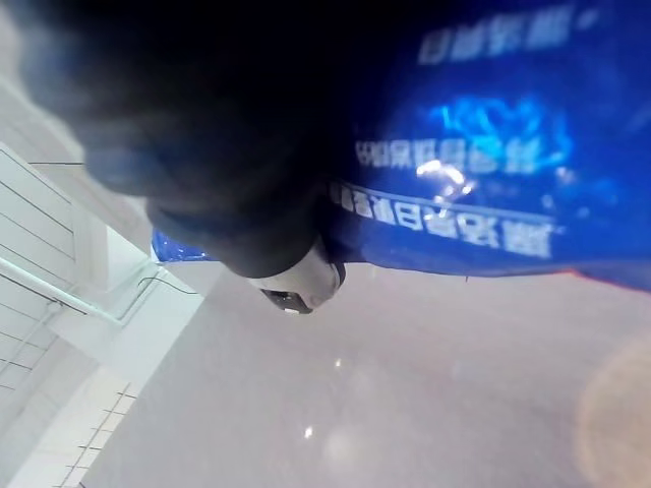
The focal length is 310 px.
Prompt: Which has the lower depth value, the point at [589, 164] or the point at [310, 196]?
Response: the point at [589, 164]

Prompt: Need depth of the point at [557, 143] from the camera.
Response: approximately 4.4 centimetres

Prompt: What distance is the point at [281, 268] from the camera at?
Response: approximately 8.7 centimetres

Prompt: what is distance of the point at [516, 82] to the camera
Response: approximately 4.4 centimetres

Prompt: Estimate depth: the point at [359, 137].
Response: approximately 6.1 centimetres

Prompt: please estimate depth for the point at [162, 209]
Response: approximately 6.3 centimetres

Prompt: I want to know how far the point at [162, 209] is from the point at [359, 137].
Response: approximately 4.3 centimetres

